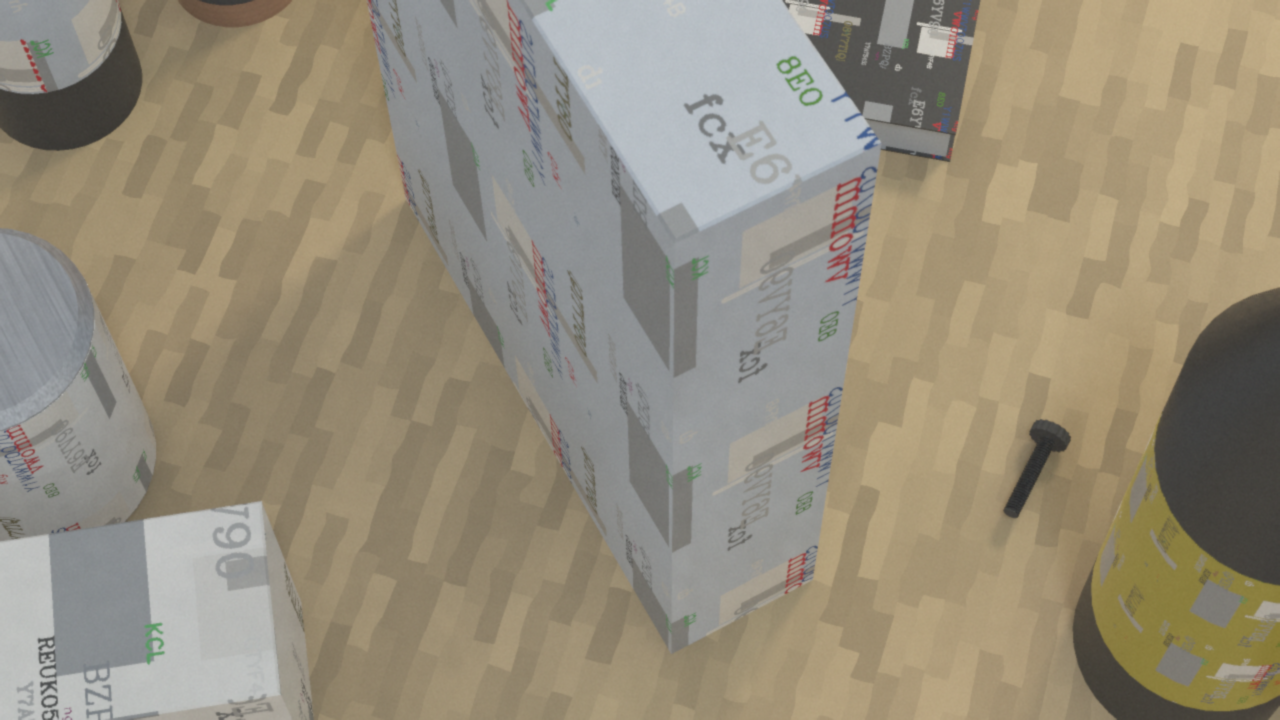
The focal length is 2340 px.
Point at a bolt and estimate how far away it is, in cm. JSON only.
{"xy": [1045, 443], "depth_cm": 82.5}
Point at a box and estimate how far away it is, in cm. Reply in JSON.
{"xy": [651, 262], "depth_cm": 57.2}
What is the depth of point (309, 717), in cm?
77.8
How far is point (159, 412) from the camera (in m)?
0.844
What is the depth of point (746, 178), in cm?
55.0
